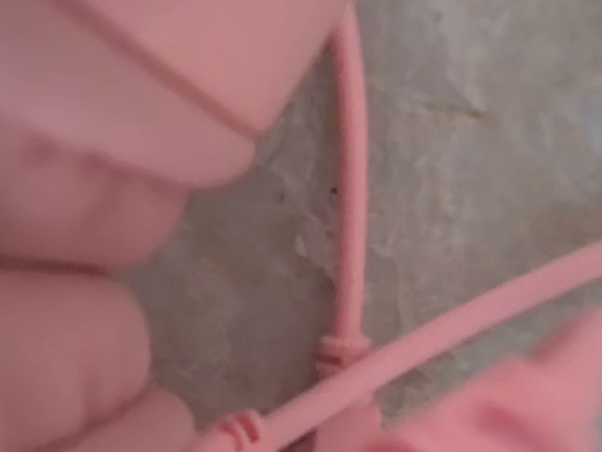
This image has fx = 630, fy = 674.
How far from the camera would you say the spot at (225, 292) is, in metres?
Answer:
0.096 m
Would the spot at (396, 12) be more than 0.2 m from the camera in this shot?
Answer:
no
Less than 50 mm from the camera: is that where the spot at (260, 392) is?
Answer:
no
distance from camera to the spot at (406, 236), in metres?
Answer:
0.097 m
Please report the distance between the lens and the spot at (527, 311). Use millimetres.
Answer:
97 mm
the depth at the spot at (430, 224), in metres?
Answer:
0.097 m
